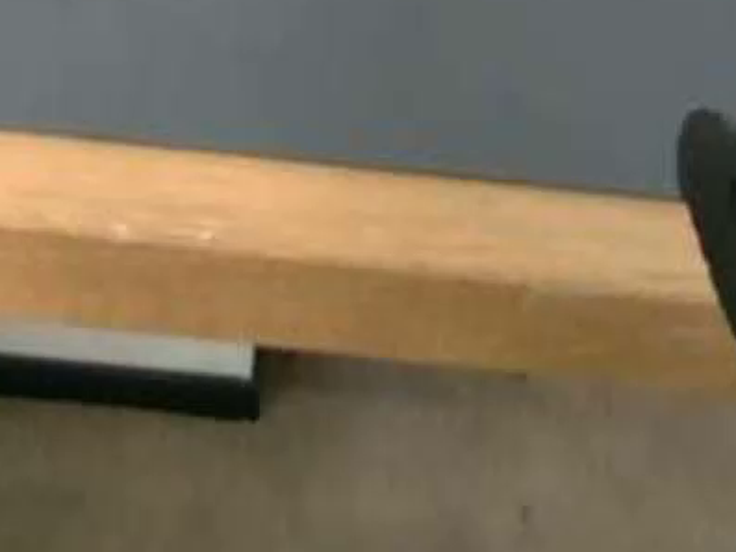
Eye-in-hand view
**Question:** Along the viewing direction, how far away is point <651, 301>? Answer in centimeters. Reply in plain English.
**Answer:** Its depth is about 23.2 centimeters.

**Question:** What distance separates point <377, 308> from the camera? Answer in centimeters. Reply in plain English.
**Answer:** Estimated at 22.4 centimeters.

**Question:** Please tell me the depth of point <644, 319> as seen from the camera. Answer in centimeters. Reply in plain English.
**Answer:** The camera is 23.5 centimeters from point <644, 319>.

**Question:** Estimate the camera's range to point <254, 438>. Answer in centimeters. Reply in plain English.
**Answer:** It's roughly 121.5 centimeters from the lens.

